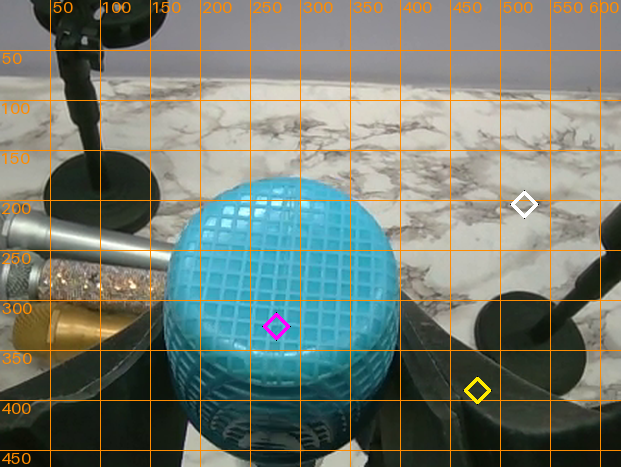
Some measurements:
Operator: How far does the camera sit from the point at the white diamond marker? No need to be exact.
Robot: 659 millimetres
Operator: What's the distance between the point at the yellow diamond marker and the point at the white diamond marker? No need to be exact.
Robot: 626 millimetres
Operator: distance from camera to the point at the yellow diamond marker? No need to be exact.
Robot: 80 millimetres
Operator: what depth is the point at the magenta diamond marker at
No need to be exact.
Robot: 93 millimetres
